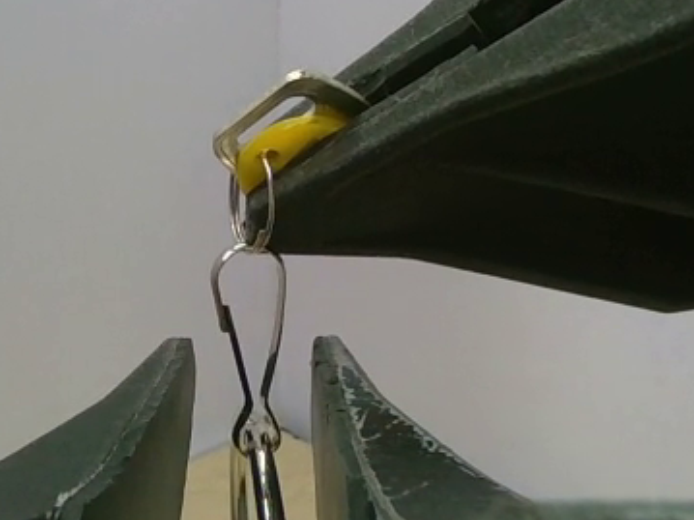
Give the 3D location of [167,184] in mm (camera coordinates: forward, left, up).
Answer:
(800, 195, 82)

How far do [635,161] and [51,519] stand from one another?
9.5 centimetres

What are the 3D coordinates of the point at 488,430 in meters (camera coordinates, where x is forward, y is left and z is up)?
(0.794, -0.144, -0.174)

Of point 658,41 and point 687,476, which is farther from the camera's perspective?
point 687,476

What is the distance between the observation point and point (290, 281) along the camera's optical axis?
95.6cm

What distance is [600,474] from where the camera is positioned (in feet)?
2.364

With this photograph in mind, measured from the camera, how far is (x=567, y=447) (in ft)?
2.418

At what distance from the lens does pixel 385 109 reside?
11.3 centimetres

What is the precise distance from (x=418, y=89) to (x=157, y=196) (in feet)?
2.354

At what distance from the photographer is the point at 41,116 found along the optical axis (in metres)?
0.675

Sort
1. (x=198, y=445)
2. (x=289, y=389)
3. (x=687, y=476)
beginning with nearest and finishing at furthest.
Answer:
(x=687, y=476), (x=198, y=445), (x=289, y=389)

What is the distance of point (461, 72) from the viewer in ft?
0.350

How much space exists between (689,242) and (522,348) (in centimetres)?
63.6

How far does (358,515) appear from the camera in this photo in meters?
0.065

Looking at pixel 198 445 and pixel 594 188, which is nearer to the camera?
pixel 594 188

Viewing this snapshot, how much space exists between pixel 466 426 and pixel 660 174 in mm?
722

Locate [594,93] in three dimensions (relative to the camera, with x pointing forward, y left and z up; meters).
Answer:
(0.107, -0.035, 0.023)

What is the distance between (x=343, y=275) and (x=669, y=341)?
0.368 metres

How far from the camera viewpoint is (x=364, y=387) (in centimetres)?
11.4

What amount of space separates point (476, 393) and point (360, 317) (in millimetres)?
164

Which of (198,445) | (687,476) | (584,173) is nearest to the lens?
(584,173)

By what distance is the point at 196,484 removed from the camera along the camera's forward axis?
80.6 cm

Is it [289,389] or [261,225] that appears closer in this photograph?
[261,225]
